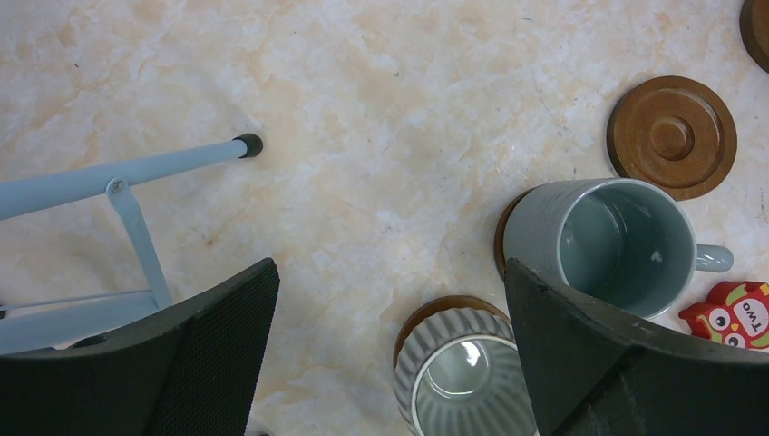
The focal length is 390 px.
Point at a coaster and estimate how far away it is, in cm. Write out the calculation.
Pixel: (671, 132)
Opposite edges: (614, 109), (734, 161)
Span in pixels = √((734 − 614)² + (161 − 109)²) = 131 px
Physical span ≈ 11.3 cm
Depth = focal length × physical span / span in pixels = 390 × 11.3 / 131 = 33.6 cm
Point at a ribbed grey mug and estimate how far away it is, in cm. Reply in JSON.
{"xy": [599, 232], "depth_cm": 32.3}
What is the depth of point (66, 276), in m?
0.321
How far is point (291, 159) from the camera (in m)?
0.334
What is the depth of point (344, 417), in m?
0.320
